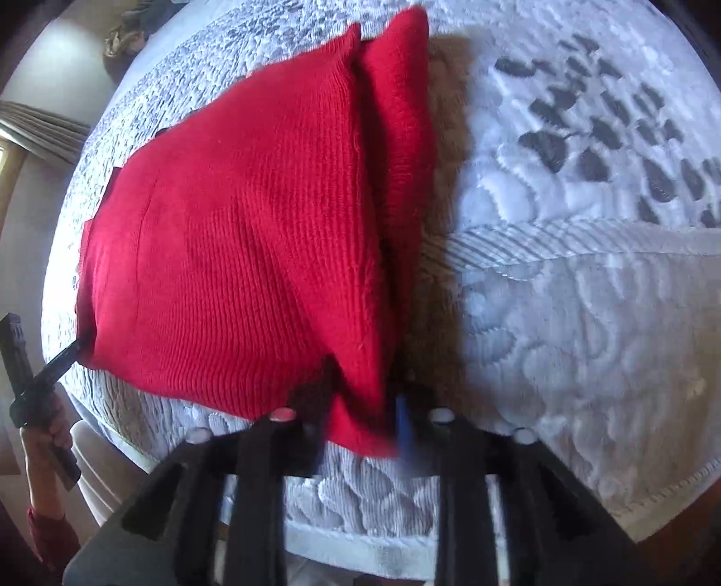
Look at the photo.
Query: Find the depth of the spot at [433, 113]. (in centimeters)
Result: 11.6 cm.
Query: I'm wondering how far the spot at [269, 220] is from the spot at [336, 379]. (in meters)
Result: 0.075 m.
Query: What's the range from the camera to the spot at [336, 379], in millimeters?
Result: 102 mm.
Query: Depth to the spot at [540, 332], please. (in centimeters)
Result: 9.5 cm.
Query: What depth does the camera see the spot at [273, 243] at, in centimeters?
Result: 12.1 cm.
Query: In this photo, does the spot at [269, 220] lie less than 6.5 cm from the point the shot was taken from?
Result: Nope.
